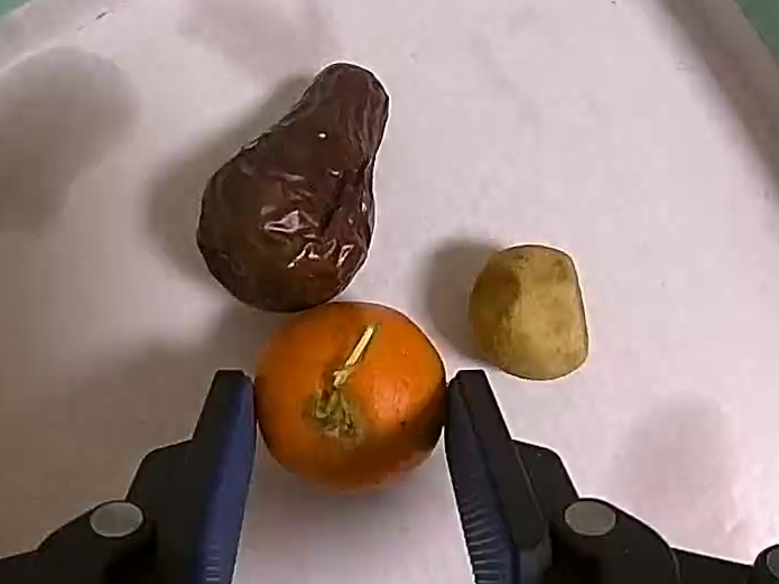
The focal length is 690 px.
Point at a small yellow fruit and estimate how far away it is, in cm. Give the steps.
Position in the image: (529, 311)
Edge pixels: (519, 245), (534, 380)
Size in pixels = sqrt((534 - 519)**2 + (380 - 245)**2) = 136 px
Physical size ~ 2.6 cm
Depth = focal length * physical size / size in pixels = 690 * 2.6 / 136 = 13.2 cm
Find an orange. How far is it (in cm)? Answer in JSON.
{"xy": [348, 392], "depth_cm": 11.0}
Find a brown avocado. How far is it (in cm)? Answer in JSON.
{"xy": [295, 198], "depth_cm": 12.1}
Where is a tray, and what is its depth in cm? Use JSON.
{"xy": [608, 43], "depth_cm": 15.8}
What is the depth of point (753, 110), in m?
0.147
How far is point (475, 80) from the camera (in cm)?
15.8
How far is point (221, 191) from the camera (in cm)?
12.6
